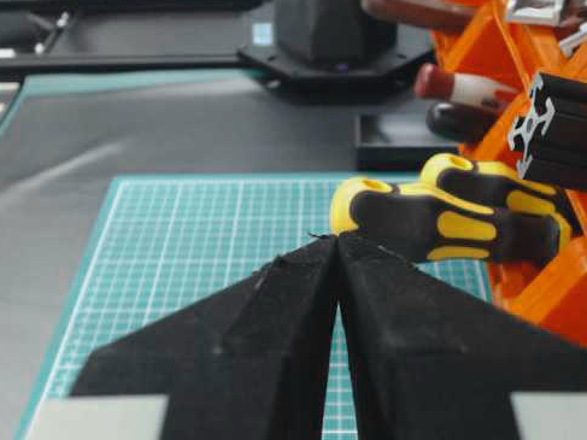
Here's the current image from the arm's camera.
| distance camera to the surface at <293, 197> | 61 centimetres |
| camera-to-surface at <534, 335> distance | 8 centimetres |
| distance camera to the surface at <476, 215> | 30 centimetres |
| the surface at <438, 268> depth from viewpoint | 54 centimetres |
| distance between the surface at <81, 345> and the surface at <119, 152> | 22 centimetres |
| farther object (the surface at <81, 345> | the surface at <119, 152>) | the surface at <119, 152> |
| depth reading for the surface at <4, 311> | 53 centimetres |
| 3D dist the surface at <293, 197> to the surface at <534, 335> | 53 centimetres |
